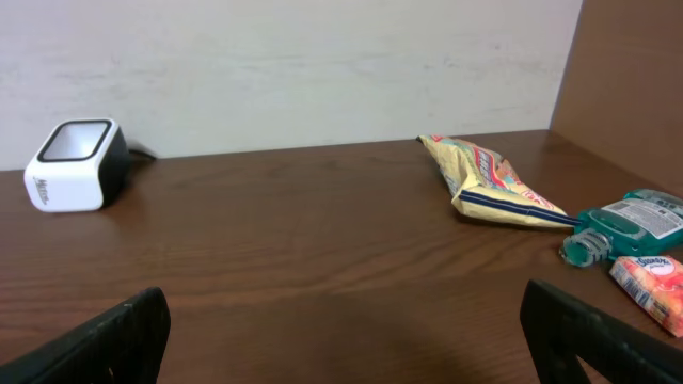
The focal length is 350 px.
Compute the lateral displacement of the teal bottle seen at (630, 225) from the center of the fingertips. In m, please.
Right 0.304 m.
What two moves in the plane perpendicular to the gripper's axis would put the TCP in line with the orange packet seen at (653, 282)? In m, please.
Right 0.276 m; down 0.127 m.
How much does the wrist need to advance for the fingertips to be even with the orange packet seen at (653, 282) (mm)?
172 mm.
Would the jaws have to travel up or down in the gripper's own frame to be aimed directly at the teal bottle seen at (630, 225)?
Down.
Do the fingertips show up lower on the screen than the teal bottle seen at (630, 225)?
Yes.
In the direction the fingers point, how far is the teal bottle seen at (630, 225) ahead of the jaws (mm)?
242 mm.
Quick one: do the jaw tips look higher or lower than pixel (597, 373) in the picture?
Higher.
